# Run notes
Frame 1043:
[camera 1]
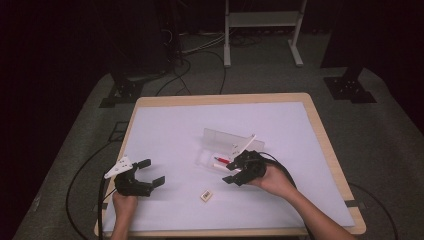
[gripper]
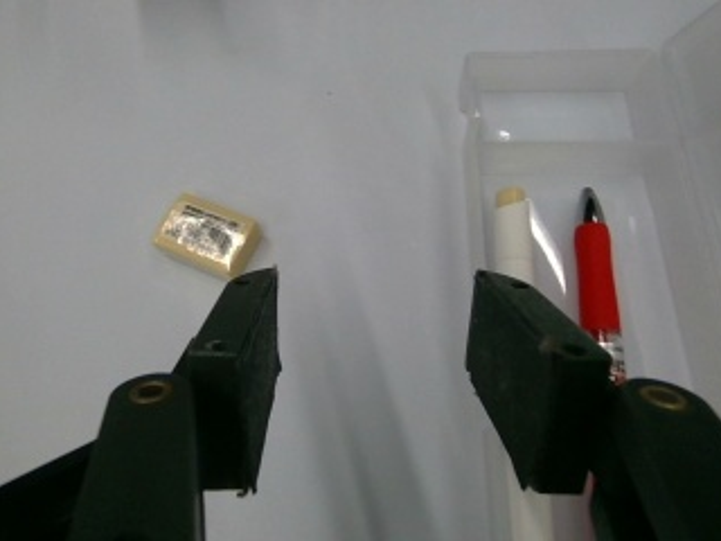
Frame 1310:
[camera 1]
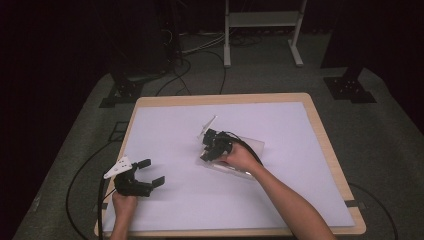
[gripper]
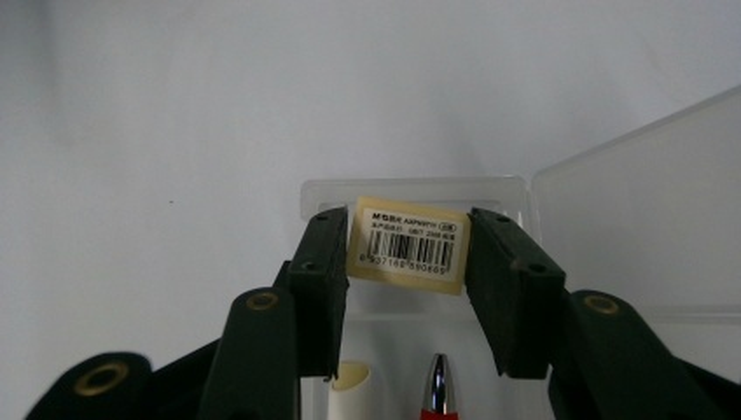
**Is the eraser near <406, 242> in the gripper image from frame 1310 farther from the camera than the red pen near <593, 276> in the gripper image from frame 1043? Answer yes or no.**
No

